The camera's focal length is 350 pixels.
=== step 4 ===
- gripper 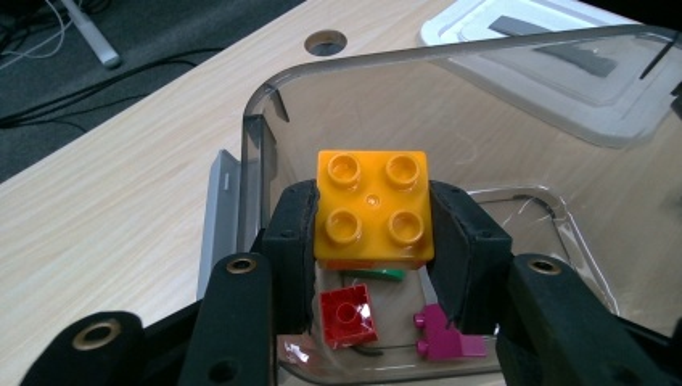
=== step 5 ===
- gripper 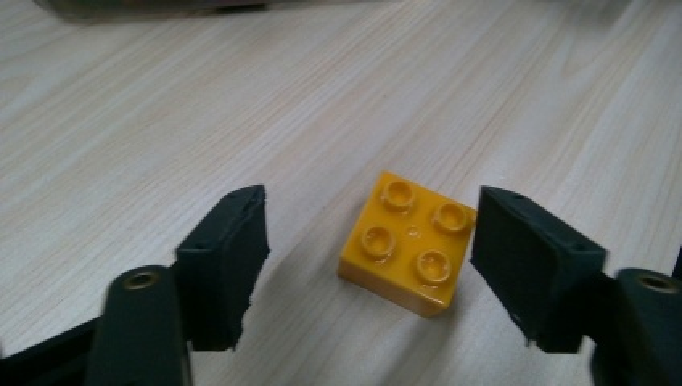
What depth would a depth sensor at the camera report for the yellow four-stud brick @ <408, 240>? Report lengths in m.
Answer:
0.10 m
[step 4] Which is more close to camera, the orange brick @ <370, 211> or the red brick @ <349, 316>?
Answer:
The orange brick
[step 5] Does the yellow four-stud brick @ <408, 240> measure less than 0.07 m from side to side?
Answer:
Yes
